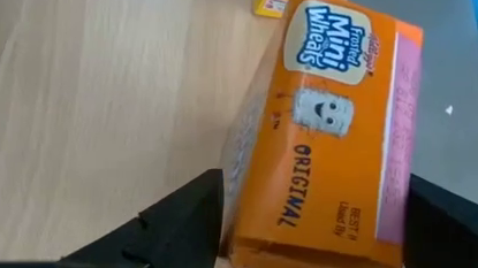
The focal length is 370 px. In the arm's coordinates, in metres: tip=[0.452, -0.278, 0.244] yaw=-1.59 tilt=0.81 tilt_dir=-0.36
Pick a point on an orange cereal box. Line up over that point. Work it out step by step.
Orange cereal box: pixel (329, 142)
Spot straight below the gripper: (308, 181)
Gap right in the image ≈ -0.007 m (measured parallel to the ground, though from here the point appears right of the landing spot)
Gap up in the image ≈ 0.003 m
Image right, in the arm's axes = (cos(yaw), sin(yaw)) = (cos(-1.59), sin(-1.59)) = (-0.019, -1.000)
Image up, in the arm's axes = (-sin(yaw), cos(yaw)) = (1.000, -0.019)
Move = gap right · image right + gap up · image up = -0.007 · (-0.019, -1.000) + 0.003 · (1.000, -0.019) = (0.003, 0.007) m
New position = tip + move = (0.452, -0.278) + (0.003, 0.007) = (0.455, -0.271) m
Distance to move = √(0.003² + 0.007²) = 0.008 m
Lined up to begin with (within 0.02 m)? 0.008 < 0.02, so yes
